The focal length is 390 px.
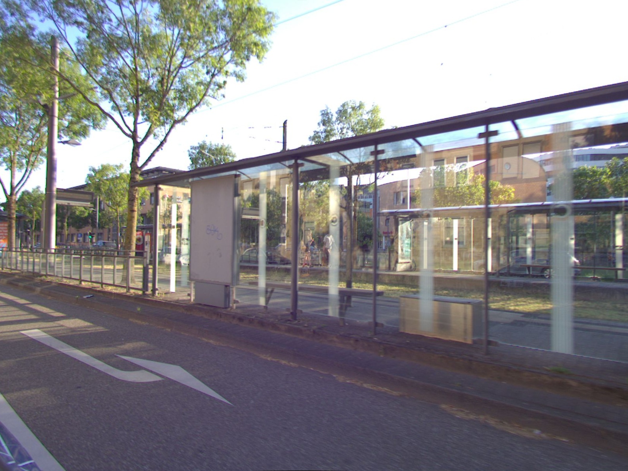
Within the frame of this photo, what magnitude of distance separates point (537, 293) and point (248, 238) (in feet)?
178

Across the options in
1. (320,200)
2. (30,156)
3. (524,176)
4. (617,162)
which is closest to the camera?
(30,156)

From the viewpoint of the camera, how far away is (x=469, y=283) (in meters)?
13.2

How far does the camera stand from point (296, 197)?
5.65 metres

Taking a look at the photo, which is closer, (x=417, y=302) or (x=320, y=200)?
(x=417, y=302)

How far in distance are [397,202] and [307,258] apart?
59197 millimetres

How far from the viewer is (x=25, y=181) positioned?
60.2ft

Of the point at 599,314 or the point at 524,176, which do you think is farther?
the point at 524,176

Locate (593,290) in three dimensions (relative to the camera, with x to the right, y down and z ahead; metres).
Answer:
(7.75, 1.48, 11.06)

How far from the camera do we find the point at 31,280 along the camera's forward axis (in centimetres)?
1282

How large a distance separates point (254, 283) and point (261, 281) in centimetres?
49

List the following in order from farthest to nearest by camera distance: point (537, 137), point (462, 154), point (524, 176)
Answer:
point (524, 176) → point (462, 154) → point (537, 137)

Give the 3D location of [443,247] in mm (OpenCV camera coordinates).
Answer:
(1421, 122, 4340)

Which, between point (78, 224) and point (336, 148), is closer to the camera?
point (336, 148)

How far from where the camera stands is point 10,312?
26.5ft

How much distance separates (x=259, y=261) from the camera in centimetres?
616

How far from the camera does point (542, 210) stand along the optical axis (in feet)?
47.4

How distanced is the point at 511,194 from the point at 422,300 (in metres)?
31.6

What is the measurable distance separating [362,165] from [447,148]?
1.56 meters

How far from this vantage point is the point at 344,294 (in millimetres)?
11444

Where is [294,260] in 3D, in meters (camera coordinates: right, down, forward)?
(-0.28, 0.34, 5.66)

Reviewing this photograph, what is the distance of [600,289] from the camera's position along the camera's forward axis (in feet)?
35.9

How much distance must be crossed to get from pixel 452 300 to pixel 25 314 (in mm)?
9859
